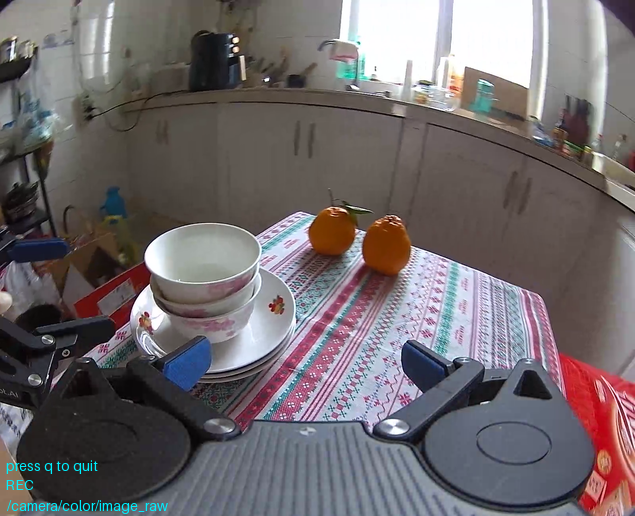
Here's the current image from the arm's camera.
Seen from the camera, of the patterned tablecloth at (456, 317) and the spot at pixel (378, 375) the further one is the patterned tablecloth at (456, 317).
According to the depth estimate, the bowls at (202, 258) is 299 millimetres from the camera.
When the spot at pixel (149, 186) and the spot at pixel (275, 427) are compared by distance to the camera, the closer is the spot at pixel (275, 427).
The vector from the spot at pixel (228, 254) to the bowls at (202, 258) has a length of 29 millimetres.
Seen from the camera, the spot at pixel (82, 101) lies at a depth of 1050 millimetres.
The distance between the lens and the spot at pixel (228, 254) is 298 millimetres.
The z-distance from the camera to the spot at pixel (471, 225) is 971 millimetres.
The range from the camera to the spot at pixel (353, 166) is 1066 millimetres.
